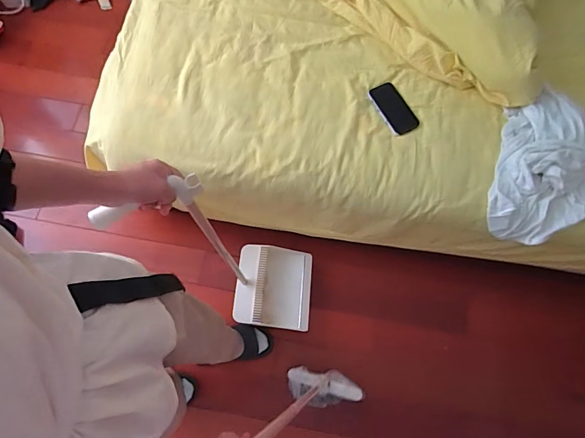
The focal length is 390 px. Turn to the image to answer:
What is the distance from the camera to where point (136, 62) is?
3.434 ft

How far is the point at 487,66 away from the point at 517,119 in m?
0.162

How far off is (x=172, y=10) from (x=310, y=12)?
39.6 cm

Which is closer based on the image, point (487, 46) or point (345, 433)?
point (487, 46)

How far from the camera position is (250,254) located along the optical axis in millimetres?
1226

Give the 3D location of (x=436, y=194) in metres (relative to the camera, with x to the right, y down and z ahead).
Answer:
(0.358, -0.062, 0.969)

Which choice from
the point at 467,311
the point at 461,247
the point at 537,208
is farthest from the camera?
the point at 467,311

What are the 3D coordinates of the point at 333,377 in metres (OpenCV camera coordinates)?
(0.120, 0.466, 1.141)

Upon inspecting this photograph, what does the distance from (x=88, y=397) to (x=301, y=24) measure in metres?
1.066

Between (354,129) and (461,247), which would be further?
(461,247)

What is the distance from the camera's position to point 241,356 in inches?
48.78

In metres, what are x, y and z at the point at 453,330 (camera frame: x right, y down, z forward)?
(0.534, 0.368, 1.287)

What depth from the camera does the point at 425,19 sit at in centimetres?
104.1

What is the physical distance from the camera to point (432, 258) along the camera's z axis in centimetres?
127.9

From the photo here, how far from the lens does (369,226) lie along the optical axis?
3.653 ft

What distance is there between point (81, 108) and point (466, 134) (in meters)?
1.458

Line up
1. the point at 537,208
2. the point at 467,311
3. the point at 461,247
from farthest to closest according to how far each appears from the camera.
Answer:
the point at 467,311 > the point at 461,247 > the point at 537,208

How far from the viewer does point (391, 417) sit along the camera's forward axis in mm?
1226

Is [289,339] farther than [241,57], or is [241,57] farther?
[289,339]

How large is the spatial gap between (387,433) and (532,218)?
0.772 meters

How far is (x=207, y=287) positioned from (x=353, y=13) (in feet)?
3.197

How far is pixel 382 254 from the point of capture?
50.23 inches

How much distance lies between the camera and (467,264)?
1.293 m
